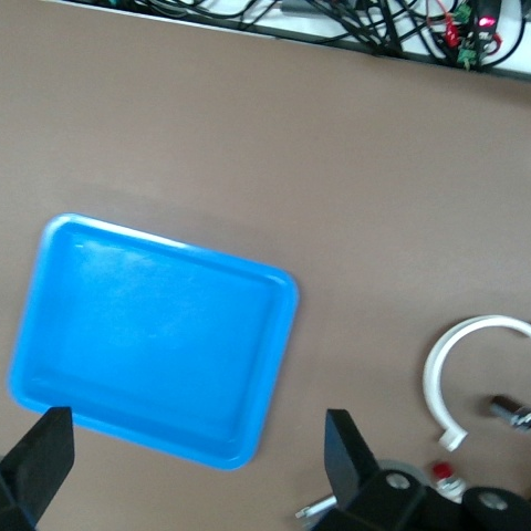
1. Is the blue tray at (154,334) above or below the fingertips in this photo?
The blue tray at (154,334) appears above the fingertips in the photo.
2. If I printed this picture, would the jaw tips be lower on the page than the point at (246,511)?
No.
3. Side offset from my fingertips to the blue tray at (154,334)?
9 centimeters left or so.
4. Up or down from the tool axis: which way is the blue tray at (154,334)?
It's down in the gripper's frame.
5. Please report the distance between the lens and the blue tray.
Its depth is about 57 centimeters.
